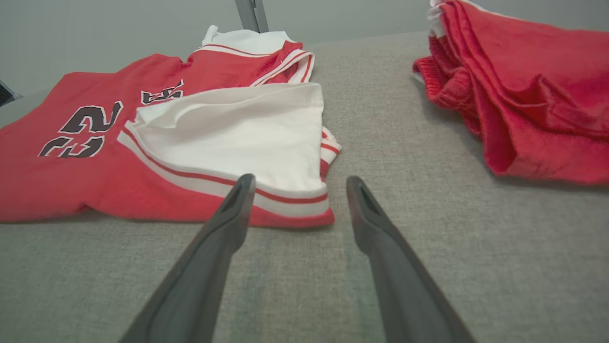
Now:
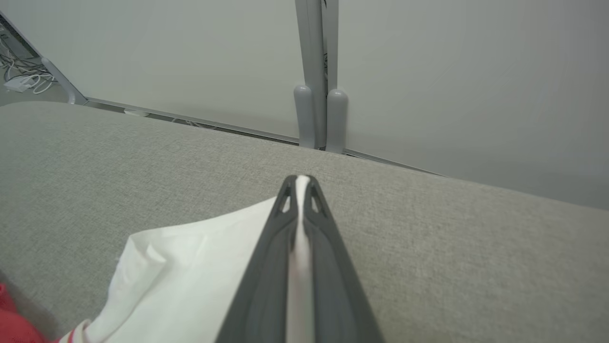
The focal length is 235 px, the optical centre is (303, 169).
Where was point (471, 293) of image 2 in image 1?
[359, 43]
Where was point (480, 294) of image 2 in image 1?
[363, 43]
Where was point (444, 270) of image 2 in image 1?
[346, 42]
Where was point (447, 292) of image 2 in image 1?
[347, 45]
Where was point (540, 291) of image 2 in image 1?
[392, 37]
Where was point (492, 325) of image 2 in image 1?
[368, 46]
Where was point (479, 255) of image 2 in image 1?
[363, 37]
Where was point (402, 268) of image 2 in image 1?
[326, 46]
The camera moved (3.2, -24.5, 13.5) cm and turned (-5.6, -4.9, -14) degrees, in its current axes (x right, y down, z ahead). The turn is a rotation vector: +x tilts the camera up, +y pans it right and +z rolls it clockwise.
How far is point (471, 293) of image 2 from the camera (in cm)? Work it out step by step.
In image 1: (359, 43)
Lens distortion: small
Without the rotation = (359, 43) rotated by (5.6, 4.9, 14) degrees = (419, 29)
Disparity in y = 29 − 293 = -264 px
Pixels from centre = 29 − 169 = -140 px
Depth = (focal length × move down − pixels from centre × move ahead) / disparity = (235 × (-24.5) − (-140) × 13.5) / (-264) = (-5757.5 − (-1890)) / (-264) = -3867.5 / (-264) = 14.6 cm
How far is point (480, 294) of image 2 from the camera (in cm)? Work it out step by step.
In image 1: (363, 43)
Lens distortion: small
Without the rotation = (363, 43) rotated by (5.6, 4.9, 14) degrees = (424, 30)
Disparity in y = 30 − 294 = -264 px
Pixels from centre = 30 − 169 = -139 px
Depth = (focal length × move down − pixels from centre × move ahead) / disparity = (235 × (-24.5) − (-139) × 13.5) / (-264) = (-5757.5 − (-1876.5)) / (-264) = -3881 / (-264) = 14.7 cm
